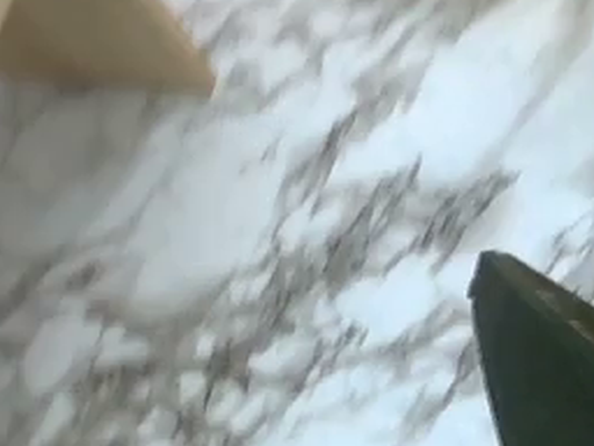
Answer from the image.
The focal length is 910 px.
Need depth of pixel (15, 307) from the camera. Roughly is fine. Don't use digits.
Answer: twenty-three inches
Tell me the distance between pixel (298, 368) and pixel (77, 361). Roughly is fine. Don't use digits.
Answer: six inches
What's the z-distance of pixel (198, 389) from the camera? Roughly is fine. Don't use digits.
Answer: twenty-one inches
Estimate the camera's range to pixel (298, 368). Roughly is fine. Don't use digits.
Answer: twenty inches
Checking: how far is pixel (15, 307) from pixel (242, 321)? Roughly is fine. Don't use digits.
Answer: six inches
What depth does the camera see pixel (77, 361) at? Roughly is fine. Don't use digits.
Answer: twenty-two inches
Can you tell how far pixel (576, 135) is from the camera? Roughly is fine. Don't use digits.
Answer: twenty inches
